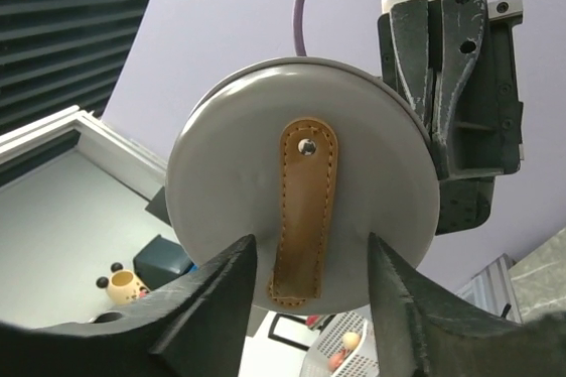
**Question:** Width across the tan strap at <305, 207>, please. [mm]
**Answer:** That'd be about 17 mm.

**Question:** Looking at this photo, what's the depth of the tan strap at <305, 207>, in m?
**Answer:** Maybe 0.133 m.

